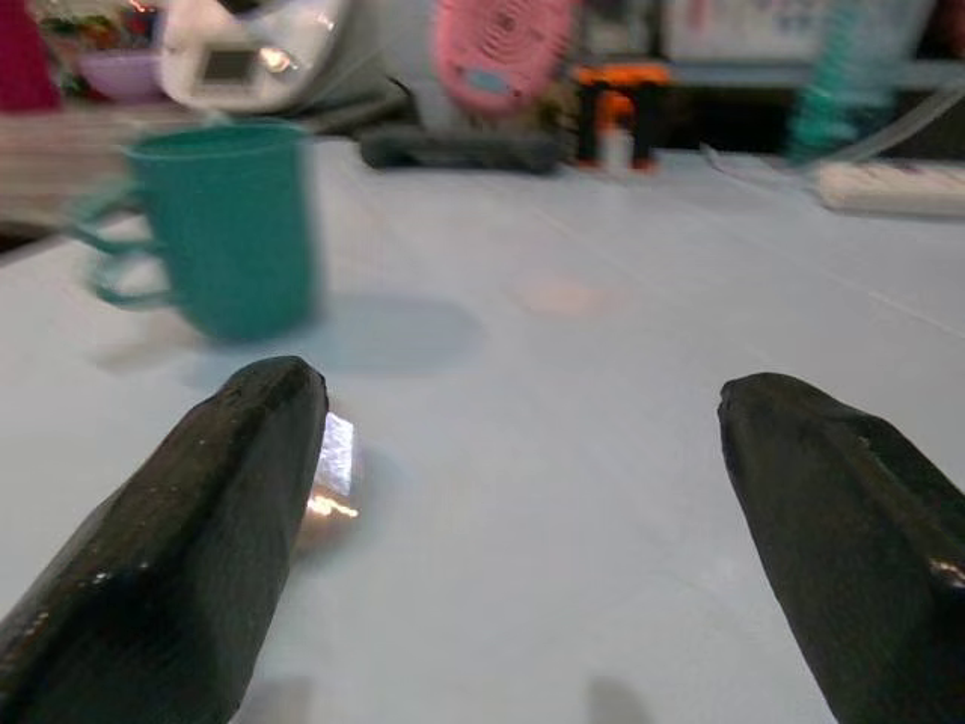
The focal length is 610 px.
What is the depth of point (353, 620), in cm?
17.0
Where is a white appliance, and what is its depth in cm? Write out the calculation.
Position in the image: (235, 56)
Opposite edges: (160, 56), (380, 56)
Size in the image = 380 − 160 = 220 px
Actual size ≈ 32.0 cm
Depth = focal length × actual size ÷ size in the image = 610 × 32.0 ÷ 220 = 88.7 cm
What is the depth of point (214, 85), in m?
0.849
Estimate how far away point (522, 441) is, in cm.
23.8
